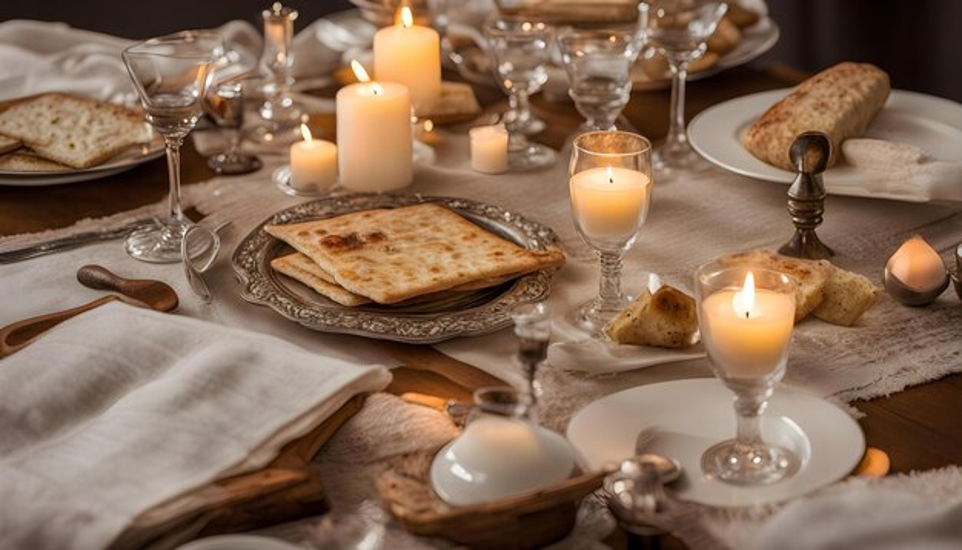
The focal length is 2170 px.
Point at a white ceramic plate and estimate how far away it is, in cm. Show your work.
Position in the image: (715, 424)
Opposite edges: (570, 424), (862, 449)
Span in the image = sqrt((862 - 570)^2 + (449 - 424)^2) = 293 px
Actual span ≈ 21.7 cm
Depth = focal length * actual span / span in the image = 2170 * 21.7 / 293 = 160.7 cm
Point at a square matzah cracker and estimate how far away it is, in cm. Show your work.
Position in the image: (409, 252)
Opposite edges: (265, 228), (563, 258)
Span in the image = sqrt((563 - 265)^2 + (258 - 228)^2) = 300 px
Actual span ≈ 25.8 cm
Depth = focal length * actual span / span in the image = 2170 * 25.8 / 300 = 186.6 cm
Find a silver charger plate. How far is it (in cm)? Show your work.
Position in the image: (404, 314)
Opposite edges: (235, 271), (549, 280)
Span in the image = sqrt((549 - 235)^2 + (280 - 271)^2) = 314 px
Actual span ≈ 26.3 cm
Depth = focal length * actual span / span in the image = 2170 * 26.3 / 314 = 181.8 cm
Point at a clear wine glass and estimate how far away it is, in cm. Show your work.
Position in the image: (171, 117)
Opposite edges: (155, 261), (180, 34)
Span in the image = sqrt((180 - 155)^2 + (261 - 34)^2) = 228 px
Actual span ≈ 20.5 cm
Depth = focal length * actual span / span in the image = 2170 * 20.5 / 228 = 195.1 cm
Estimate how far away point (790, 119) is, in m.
2.120
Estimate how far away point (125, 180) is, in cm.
219.4
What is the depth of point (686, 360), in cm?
175.2
